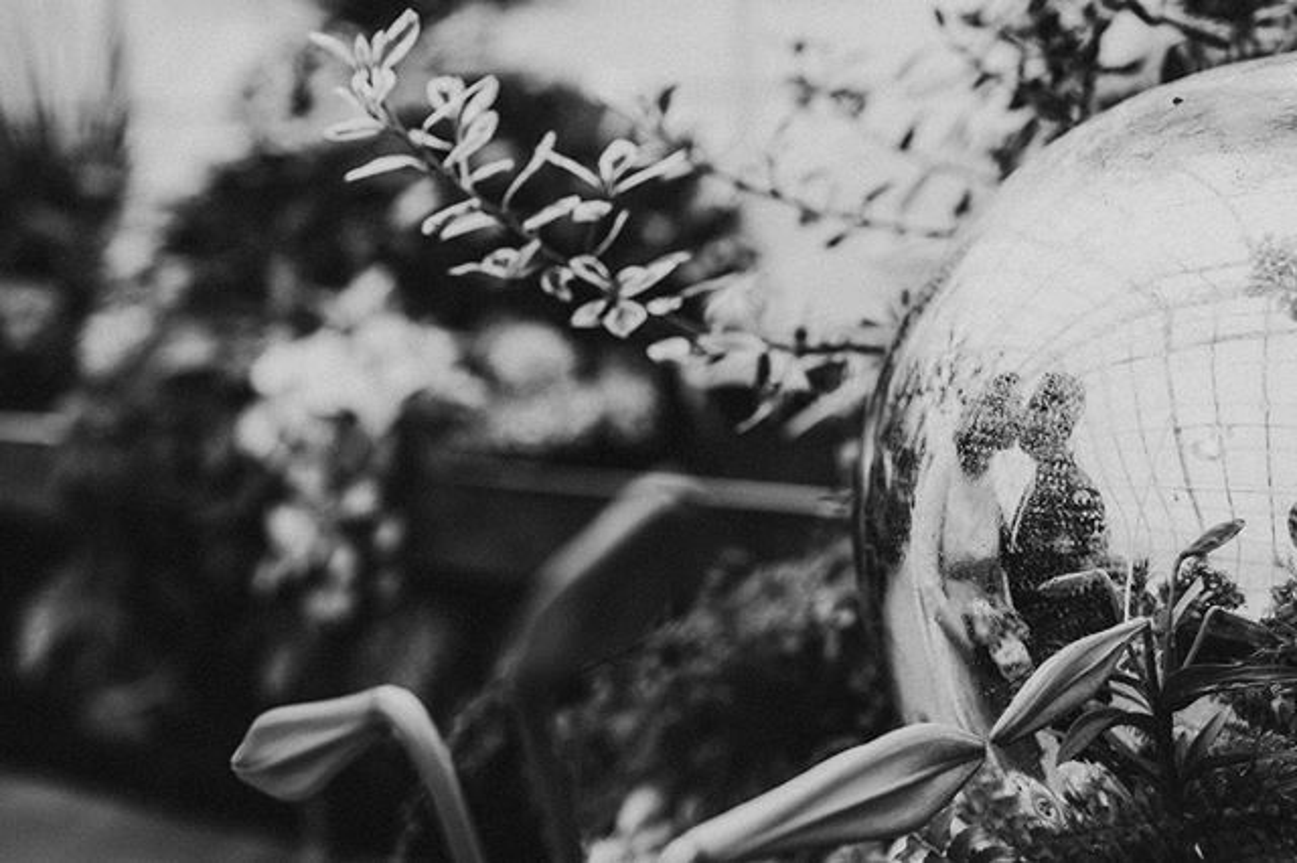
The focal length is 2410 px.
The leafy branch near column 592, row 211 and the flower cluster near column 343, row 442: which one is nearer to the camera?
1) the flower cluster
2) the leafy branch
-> 2)
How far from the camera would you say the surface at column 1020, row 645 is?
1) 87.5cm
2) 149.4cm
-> 1)
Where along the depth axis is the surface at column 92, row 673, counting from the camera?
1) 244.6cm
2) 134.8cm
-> 1)
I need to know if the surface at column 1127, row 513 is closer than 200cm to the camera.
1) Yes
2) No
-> 1)
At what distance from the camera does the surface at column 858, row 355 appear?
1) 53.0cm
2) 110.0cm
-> 2)
